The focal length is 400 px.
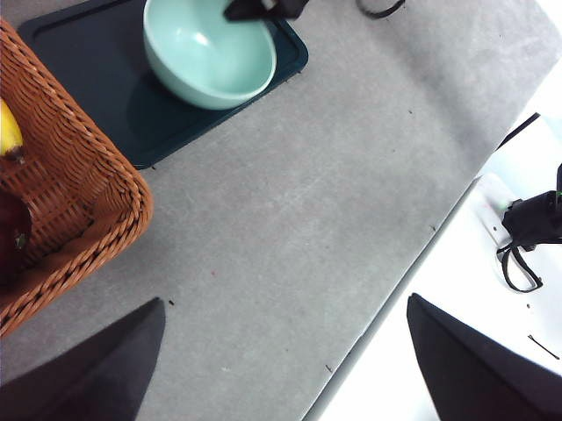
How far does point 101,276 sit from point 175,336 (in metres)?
0.076

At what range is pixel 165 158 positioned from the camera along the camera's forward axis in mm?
373

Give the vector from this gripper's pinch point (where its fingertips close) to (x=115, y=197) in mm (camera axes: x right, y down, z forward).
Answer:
(-129, -40, 176)

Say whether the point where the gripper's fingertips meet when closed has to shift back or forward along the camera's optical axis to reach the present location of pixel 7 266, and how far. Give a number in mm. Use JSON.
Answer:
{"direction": "forward", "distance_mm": 146}

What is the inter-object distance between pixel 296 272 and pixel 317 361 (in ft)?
0.279

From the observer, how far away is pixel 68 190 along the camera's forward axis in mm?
323

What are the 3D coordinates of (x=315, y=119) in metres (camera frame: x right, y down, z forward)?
(0.033, -0.106, 0.463)

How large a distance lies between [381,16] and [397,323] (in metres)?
0.426

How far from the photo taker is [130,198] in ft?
0.952

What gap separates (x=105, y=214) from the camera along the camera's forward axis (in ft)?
1.010

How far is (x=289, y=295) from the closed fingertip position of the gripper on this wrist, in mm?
264

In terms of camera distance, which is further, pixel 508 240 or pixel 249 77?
pixel 508 240

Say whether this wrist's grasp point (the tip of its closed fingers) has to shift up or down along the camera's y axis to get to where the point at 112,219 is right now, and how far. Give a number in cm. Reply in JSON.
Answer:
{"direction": "up", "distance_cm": 2.3}

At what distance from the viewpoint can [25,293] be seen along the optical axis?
0.798 ft

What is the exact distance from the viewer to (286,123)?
44.5 cm

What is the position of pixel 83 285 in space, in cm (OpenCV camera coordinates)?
(-15.9, 5.8, 31.4)

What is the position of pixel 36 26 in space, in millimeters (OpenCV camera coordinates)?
(-222, -164, 353)

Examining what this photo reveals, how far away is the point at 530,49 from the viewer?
0.723 metres

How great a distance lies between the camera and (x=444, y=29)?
628 millimetres

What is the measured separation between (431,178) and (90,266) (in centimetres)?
40.8

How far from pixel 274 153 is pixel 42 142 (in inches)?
8.26

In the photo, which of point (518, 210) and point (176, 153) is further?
point (518, 210)

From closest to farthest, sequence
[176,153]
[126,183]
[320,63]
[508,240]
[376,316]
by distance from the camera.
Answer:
[126,183], [176,153], [376,316], [320,63], [508,240]

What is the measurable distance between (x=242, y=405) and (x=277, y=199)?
0.629 feet

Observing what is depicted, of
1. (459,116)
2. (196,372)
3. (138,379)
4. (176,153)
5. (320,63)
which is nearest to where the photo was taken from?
(138,379)

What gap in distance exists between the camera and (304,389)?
0.360 m

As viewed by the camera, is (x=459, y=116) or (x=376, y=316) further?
(x=459, y=116)
